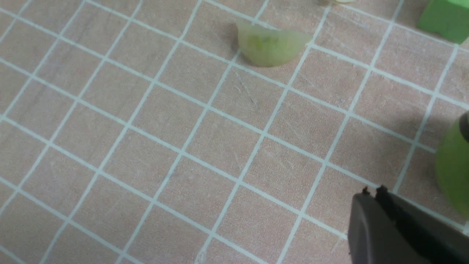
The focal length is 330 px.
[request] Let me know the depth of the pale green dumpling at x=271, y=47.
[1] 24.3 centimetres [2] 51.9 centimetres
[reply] 1
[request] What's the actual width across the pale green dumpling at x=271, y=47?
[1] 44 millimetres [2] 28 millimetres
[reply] 2
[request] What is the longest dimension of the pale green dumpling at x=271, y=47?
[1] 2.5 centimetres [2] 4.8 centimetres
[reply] 2
